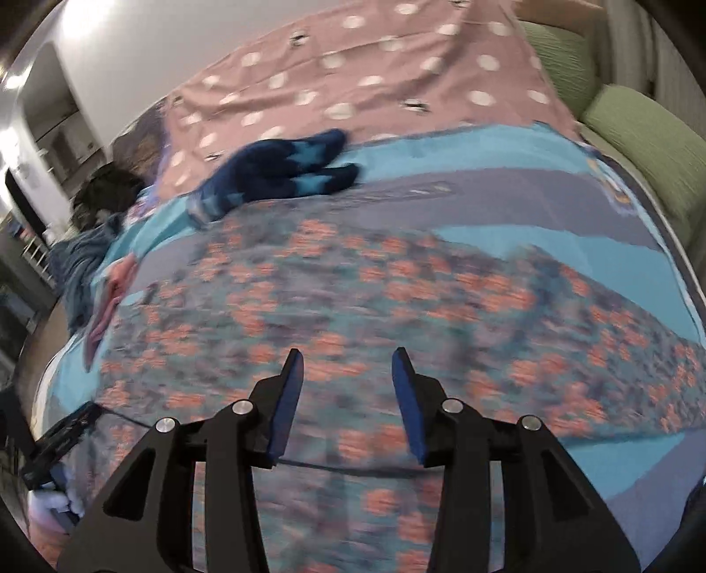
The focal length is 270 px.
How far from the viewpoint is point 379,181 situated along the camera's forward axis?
1.265ft

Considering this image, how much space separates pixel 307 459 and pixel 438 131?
0.65 meters

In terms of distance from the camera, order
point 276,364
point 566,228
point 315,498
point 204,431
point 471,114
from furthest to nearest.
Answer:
point 471,114
point 566,228
point 276,364
point 315,498
point 204,431

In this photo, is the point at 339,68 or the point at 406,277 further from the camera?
the point at 339,68

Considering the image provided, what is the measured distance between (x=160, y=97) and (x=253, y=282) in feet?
4.41

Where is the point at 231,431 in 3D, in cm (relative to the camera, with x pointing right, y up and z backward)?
(-3.6, -4.4, -6.8)

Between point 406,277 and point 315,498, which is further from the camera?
point 406,277

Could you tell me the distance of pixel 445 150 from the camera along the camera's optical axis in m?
0.48

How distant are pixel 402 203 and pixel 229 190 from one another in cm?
21.2

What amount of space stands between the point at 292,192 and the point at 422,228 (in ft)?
0.59

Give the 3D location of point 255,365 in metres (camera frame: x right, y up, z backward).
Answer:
(-0.074, -0.061, -0.197)

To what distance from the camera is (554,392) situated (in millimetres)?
124

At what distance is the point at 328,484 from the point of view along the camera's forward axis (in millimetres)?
130

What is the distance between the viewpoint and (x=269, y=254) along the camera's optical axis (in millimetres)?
277

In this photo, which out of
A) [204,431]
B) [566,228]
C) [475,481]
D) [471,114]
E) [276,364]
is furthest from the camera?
[471,114]

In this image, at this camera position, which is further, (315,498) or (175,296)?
(175,296)

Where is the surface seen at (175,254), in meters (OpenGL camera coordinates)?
(-0.302, 0.057, -0.399)

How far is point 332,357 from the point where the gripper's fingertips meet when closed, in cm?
6.0

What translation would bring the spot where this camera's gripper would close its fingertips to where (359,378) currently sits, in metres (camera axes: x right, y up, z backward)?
(0.005, -0.023, -0.042)

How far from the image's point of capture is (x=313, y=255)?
25.3 centimetres

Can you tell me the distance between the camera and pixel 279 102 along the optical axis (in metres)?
0.72

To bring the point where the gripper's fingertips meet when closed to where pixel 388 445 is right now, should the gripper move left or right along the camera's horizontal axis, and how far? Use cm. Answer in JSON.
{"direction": "right", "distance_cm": 2.1}

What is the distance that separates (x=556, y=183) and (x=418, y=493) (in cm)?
41.1

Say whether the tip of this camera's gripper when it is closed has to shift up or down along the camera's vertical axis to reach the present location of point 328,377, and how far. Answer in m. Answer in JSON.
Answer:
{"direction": "down", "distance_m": 0.025}

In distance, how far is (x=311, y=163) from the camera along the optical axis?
1.157 ft

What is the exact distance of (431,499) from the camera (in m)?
0.11

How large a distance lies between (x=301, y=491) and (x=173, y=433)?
10.6 centimetres
